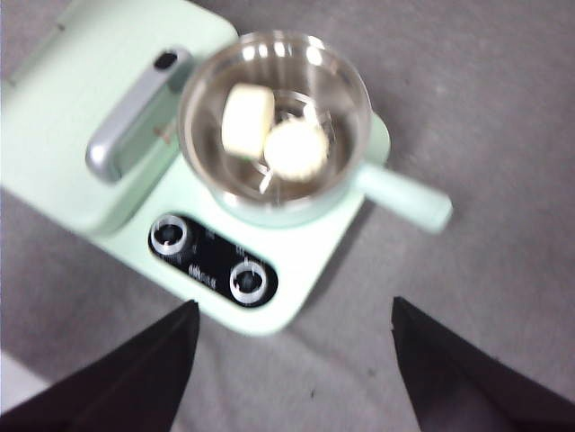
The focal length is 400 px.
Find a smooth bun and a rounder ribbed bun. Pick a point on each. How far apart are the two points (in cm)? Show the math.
Smooth bun: at (246, 119), depth ≈ 33.7 cm
Rounder ribbed bun: at (296, 148), depth ≈ 33.2 cm
Difference in the image plane ≈ 4.9 cm
Depth difference = 33.7 - 33.2 = 0.5 cm
Total distance = √(difference in the image plane² + depth difference²) = √(4.9² + 0.5²) = 4.9 cm
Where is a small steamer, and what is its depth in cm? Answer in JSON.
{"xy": [346, 85], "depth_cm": 31.4}
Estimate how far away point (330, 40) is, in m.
0.505
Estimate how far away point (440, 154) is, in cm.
46.5
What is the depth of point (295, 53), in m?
0.336
